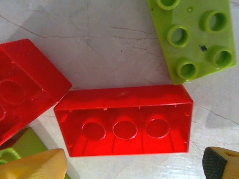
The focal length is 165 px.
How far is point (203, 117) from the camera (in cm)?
10.3
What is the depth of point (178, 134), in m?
0.08
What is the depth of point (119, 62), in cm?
8.9
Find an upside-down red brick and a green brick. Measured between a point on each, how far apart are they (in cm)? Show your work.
Upside-down red brick: pixel (125, 121), depth: about 8.1 cm
Green brick: pixel (191, 33), depth: about 7.1 cm
Gap in the image plane: about 4.9 cm
Depth gap = 8.1 - 7.1 = 1.0 cm
Straight-line distance = sqrt(gap in the image plane^2 + depth gap^2) = sqrt(4.9^2 + 1.0^2) = 5.0 cm
